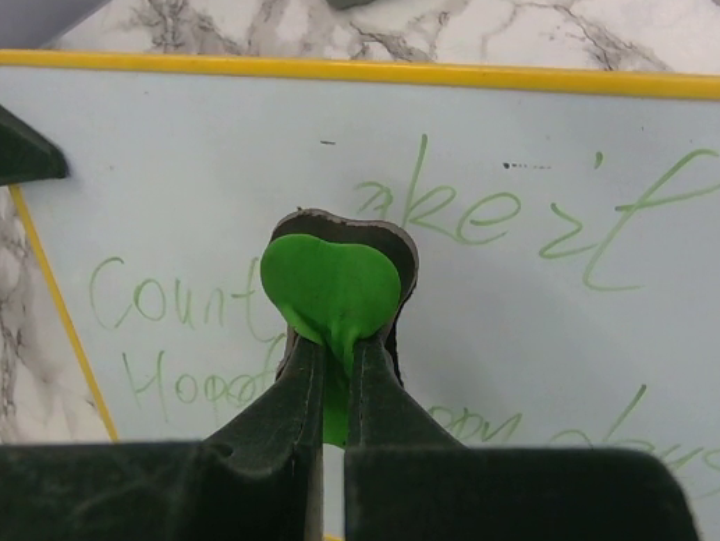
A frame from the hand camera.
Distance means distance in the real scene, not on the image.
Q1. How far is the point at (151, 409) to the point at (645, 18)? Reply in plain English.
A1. Looks like 43.4 centimeters.

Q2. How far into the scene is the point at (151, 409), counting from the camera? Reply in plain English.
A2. 30.5 centimeters from the camera.

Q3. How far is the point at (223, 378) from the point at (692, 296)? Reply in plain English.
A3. It comes to 20.9 centimeters.

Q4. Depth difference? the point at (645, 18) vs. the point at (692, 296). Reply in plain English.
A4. 22.1 centimeters more distance.

